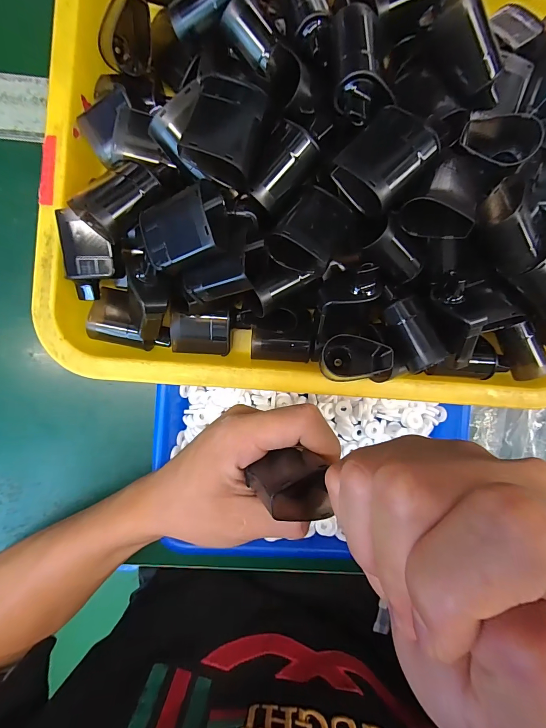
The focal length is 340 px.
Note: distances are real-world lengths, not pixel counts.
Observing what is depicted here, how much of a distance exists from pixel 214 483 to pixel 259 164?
0.557 feet

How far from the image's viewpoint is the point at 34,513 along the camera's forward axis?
280 mm

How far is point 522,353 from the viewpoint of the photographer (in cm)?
23.2

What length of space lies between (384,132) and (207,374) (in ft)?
0.55

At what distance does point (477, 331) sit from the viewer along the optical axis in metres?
0.20

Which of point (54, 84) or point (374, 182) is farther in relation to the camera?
point (54, 84)

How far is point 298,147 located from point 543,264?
0.15 metres

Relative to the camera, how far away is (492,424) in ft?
0.95

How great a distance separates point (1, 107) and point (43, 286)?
186 mm

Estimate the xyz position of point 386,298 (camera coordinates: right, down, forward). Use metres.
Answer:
(0.069, -0.040, 0.205)

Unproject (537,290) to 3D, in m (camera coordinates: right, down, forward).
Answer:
(0.159, -0.044, 0.203)

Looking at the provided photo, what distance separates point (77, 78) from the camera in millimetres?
222

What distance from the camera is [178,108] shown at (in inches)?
6.98

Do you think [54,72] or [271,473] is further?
[54,72]

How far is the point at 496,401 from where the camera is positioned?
0.23 metres

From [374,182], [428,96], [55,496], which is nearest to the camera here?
[374,182]

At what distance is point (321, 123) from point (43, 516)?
35.2 centimetres

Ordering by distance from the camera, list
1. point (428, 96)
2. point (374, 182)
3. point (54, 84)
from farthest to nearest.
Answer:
point (54, 84)
point (428, 96)
point (374, 182)

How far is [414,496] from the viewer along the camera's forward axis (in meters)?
0.09

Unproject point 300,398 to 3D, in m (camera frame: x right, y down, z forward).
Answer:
(0.022, 0.028, 0.272)

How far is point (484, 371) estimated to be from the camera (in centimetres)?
23.1

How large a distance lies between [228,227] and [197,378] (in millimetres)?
95

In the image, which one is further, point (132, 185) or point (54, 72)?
point (54, 72)
